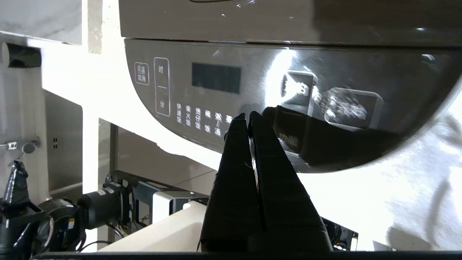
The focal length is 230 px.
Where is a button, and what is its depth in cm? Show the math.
Pixel: (162, 95)
Edges: (162, 86), (162, 115)
Span in the image = 115 − 86 = 29 px
Real span ≈ 2.4 cm
Distance from the camera = focal length × real span / span in the image = 230 × 2.4 / 29 = 19.0 cm
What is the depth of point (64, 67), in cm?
83.4
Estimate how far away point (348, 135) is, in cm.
11.0
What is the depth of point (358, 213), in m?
0.288
